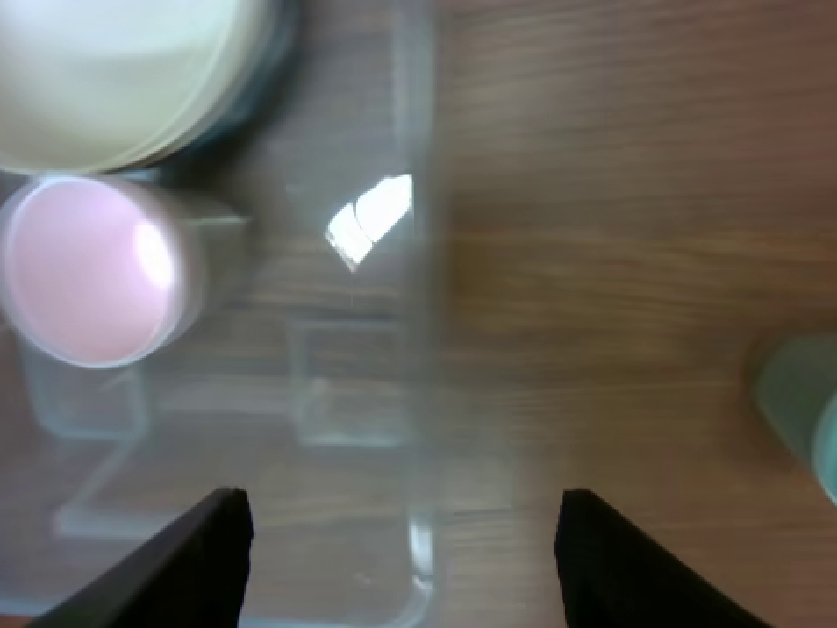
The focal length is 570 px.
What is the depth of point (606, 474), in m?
0.33
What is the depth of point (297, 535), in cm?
36.7
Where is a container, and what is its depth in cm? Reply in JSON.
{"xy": [114, 251], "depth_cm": 22.9}
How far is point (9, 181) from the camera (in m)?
0.33
